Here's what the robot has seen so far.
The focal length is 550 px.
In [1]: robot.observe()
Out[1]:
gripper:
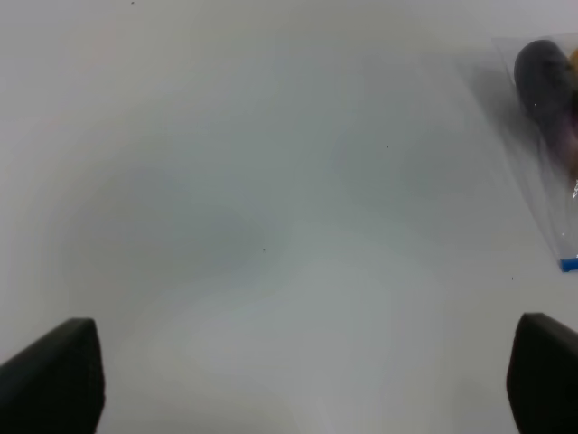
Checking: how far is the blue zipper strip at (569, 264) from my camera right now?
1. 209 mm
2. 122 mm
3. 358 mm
3
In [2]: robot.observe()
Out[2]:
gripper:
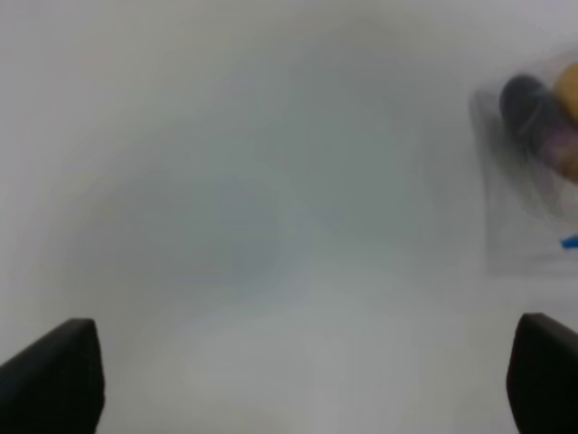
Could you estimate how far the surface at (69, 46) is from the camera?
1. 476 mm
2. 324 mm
1
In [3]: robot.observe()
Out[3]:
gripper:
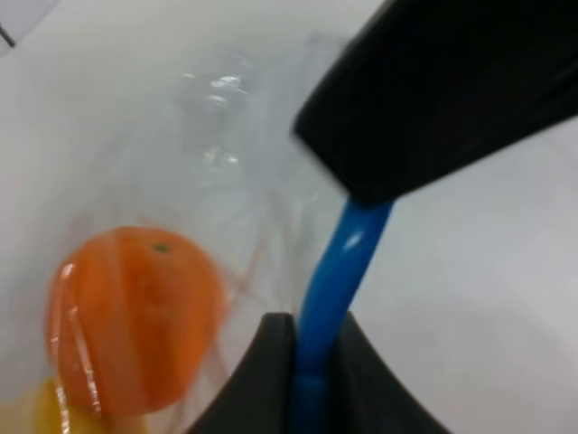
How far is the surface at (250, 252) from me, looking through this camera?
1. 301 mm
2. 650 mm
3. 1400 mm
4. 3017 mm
1
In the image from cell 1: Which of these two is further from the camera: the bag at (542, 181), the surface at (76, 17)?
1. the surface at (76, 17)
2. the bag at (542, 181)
1
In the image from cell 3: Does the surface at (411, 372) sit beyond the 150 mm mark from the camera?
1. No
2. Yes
2
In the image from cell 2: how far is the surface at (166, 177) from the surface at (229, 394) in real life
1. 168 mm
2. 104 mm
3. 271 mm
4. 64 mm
1
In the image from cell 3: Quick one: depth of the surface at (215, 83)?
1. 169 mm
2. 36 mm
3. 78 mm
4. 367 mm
4
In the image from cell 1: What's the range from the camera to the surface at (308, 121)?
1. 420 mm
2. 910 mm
1
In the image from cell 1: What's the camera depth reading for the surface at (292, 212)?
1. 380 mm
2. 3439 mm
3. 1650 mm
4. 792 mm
1
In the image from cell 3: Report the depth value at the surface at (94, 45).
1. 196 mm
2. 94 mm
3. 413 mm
3
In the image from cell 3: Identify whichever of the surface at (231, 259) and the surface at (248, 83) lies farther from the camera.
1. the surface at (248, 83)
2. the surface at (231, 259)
1
